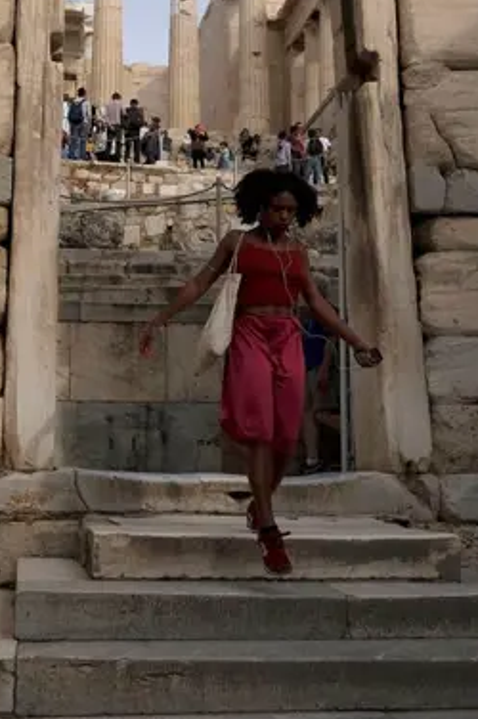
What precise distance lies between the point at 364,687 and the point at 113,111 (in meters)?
21.7

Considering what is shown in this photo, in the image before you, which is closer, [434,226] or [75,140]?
[434,226]

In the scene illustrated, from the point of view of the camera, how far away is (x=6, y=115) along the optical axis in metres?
5.21

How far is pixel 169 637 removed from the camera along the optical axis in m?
3.72

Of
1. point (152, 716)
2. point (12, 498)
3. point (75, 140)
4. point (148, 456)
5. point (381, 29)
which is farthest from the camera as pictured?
point (75, 140)

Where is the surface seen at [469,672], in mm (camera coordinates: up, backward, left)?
(-1125, -3629, -826)

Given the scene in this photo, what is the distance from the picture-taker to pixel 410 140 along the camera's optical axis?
18.9 ft

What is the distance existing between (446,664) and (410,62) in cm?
362

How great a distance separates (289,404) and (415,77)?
2593mm

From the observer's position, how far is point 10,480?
16.1 ft

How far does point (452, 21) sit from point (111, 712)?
4.42 metres

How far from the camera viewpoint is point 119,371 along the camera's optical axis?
8.46 meters

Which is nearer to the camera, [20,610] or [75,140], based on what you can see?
[20,610]

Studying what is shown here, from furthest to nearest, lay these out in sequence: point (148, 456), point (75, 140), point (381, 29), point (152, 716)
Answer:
point (75, 140) → point (148, 456) → point (381, 29) → point (152, 716)

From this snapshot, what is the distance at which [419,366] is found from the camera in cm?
553

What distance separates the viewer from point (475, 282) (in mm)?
5643

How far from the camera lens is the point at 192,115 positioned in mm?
32560

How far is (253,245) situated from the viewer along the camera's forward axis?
14.1 feet

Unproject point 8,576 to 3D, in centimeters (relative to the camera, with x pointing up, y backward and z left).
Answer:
(-108, -484, 115)

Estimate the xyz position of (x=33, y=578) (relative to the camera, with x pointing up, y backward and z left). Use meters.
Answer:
(-0.92, -4.07, 0.86)

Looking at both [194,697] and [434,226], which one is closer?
[194,697]

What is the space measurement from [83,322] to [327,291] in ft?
7.16

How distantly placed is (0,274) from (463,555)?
2875 mm
